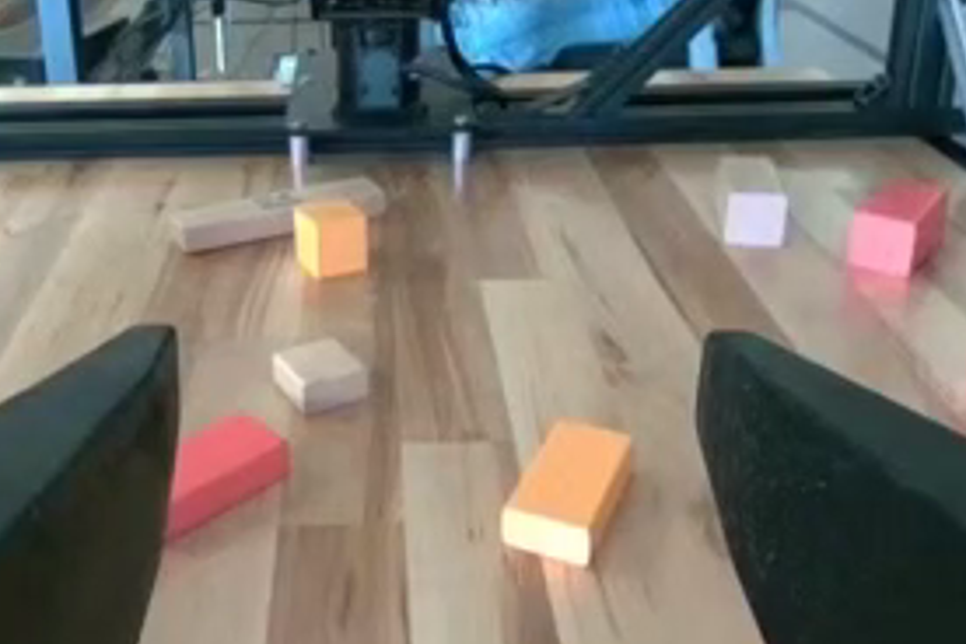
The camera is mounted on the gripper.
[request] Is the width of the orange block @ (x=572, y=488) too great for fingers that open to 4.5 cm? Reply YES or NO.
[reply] NO
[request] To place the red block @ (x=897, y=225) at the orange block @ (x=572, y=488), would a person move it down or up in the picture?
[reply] Down
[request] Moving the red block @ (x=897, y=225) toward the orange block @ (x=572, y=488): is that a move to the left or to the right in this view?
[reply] Left
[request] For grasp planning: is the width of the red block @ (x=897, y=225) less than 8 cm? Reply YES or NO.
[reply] YES
